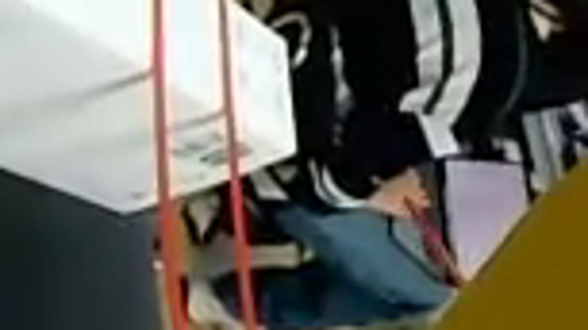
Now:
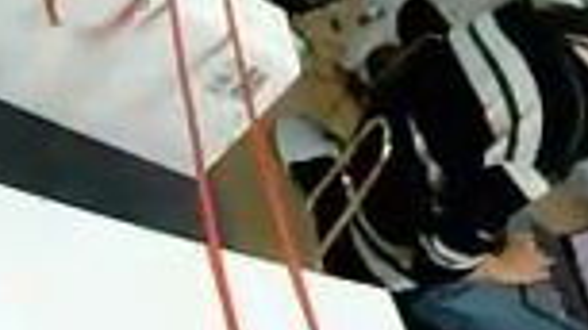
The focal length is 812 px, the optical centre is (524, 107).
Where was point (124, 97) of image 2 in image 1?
[58, 145]
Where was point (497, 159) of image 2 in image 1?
[415, 107]
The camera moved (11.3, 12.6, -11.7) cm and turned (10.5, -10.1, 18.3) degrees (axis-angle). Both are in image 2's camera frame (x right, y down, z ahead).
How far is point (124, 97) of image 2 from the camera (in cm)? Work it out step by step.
Match in image 1: (58, 145)
Lens distortion: too large to triangulate
Estimated depth ≈ 42.4 cm
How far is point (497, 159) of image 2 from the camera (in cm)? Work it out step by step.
Match in image 1: (415, 107)
Lens distortion: small
With the camera's turn undone = (415, 107) rotated by (-10.5, 10.1, -18.3) degrees = (586, 267)
Parallax in y = 267 - 159 = 108 px
Pixels from centre = 267 - 107 = 160 px
Depth = (focal length × move down - pixels from centre × move ahead) / parallax = (812 × 12.6 - 160 × (-11.7)) / 108 = (10231.2 - (-1872)) / 108 = 12103.2 / 108 = 112.1 cm
